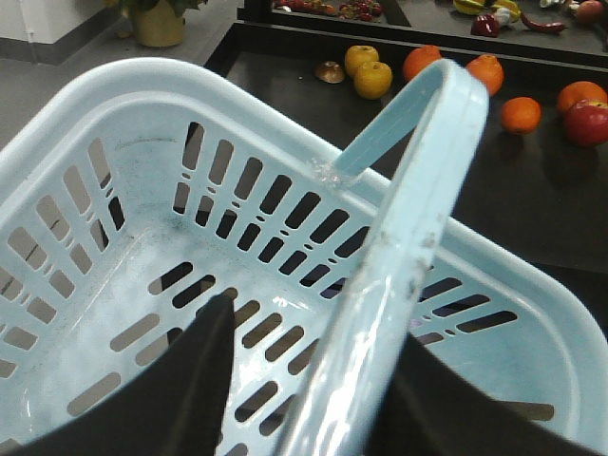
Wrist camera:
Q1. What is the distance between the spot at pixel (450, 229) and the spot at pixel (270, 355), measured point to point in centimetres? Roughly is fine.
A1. 17 cm

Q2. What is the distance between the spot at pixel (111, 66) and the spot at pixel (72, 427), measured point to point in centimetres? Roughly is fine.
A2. 17 cm

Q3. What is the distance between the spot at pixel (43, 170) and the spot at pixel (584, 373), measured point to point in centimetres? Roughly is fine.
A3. 23 cm

